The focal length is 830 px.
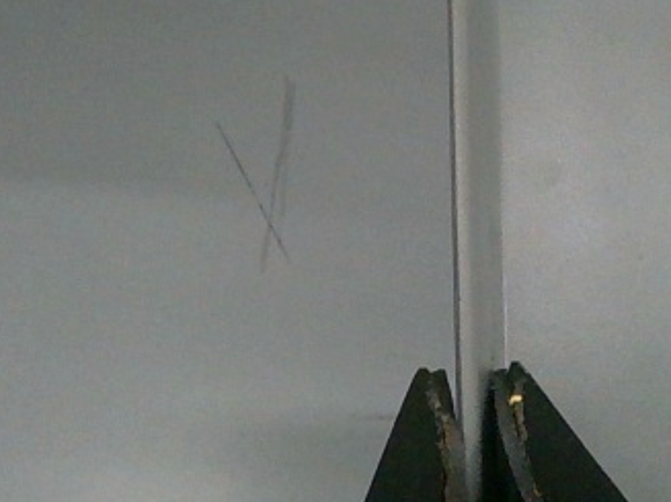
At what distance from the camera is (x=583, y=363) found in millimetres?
108

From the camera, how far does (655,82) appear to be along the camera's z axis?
0.390ft

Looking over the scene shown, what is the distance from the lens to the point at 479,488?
0.09 metres

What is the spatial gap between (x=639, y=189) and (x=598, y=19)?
1.09 inches

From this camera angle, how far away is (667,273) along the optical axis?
0.11m

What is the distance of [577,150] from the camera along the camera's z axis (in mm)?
116

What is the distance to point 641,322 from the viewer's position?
10.9cm

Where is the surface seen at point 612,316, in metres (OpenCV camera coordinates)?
(0.037, 0.009, 0.109)

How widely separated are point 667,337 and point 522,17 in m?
0.05

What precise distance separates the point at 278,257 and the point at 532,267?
929 millimetres

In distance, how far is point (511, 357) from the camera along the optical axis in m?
0.11

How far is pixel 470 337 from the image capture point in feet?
0.30

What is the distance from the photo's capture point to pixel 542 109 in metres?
0.12

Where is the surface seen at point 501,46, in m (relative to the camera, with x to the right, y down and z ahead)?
(0.025, -0.031, 0.122)

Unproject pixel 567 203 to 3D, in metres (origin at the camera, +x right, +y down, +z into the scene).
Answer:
(0.032, -0.007, 0.114)
